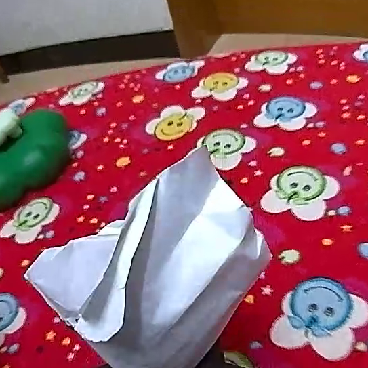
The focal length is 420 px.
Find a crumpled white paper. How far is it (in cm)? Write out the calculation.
Pixel: (164, 263)
Endpoints: (86, 341), (253, 218)
Span in the image = sqrt((253 - 86)^2 + (341 - 218)^2) = 207 px
Real span ≈ 4.4 cm
Distance = focal length * real span / span in the image = 420 * 4.4 / 207 = 8.9 cm
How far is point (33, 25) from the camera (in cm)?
169.1
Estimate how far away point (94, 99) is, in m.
0.330
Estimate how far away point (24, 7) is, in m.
1.627
